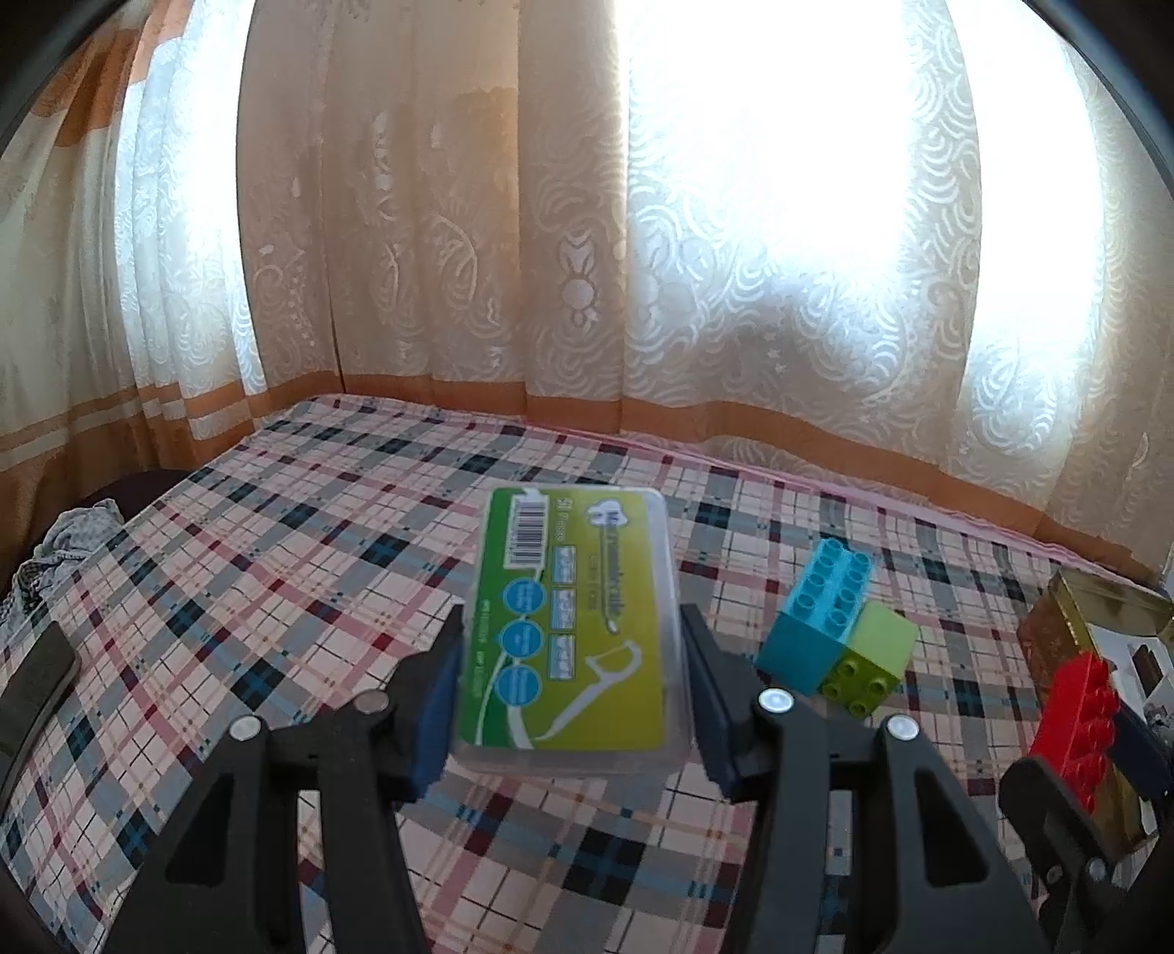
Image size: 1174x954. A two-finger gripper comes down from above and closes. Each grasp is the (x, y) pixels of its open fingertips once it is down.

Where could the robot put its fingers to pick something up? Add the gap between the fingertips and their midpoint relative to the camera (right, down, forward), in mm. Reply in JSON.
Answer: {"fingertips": [[765, 599], [912, 680]], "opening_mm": 88, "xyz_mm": [125, 65, 176]}

